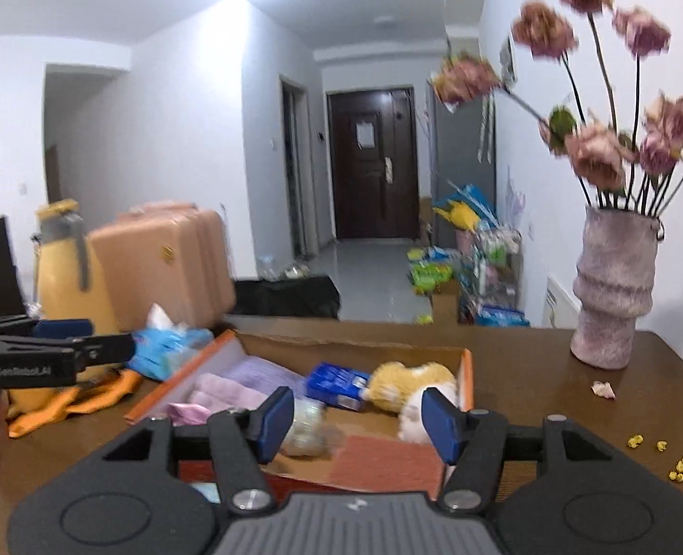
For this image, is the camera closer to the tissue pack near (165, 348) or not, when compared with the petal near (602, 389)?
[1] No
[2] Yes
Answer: [1]
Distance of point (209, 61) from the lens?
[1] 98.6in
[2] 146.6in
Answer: [1]
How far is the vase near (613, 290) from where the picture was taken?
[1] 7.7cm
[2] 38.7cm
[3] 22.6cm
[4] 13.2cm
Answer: [2]
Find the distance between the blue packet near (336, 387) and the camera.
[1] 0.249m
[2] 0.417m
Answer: [2]
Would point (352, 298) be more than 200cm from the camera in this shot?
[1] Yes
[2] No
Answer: [1]
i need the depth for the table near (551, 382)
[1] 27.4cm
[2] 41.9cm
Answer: [2]
